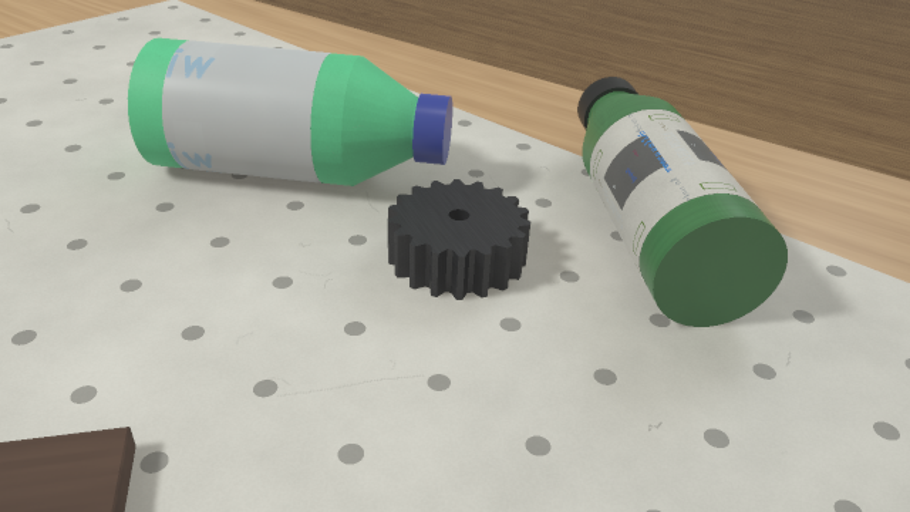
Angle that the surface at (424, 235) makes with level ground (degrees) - 0°
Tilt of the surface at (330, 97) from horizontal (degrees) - 46°
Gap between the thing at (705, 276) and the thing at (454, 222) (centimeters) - 3.3 centimeters
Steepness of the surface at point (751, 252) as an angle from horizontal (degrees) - 90°
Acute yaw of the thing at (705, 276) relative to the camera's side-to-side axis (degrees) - 84°
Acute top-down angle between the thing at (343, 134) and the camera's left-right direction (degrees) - 8°
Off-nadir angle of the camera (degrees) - 55°
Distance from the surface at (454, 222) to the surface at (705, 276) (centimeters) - 9.3 centimeters
